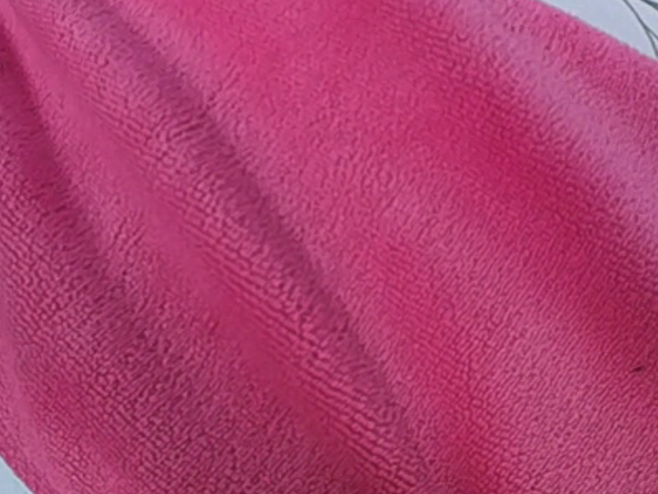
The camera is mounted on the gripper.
* **the point at (x=508, y=111) camera range:** 9.3 cm
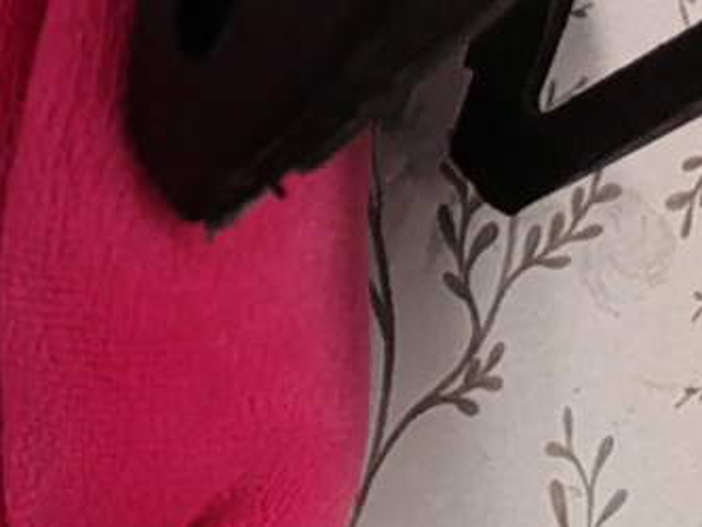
* **the point at (x=7, y=525) camera range:** 8.3 cm
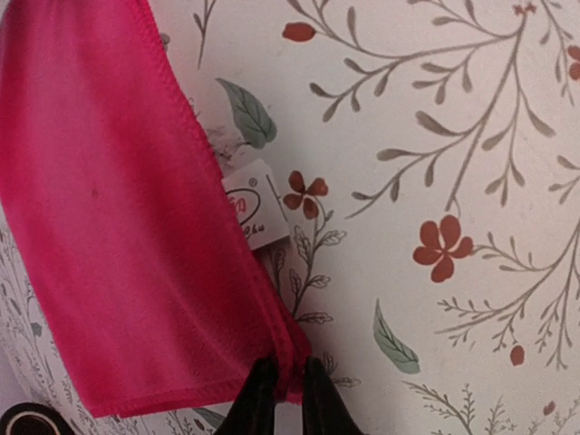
* **the point at (x=314, y=123) camera range:** 9.3 cm
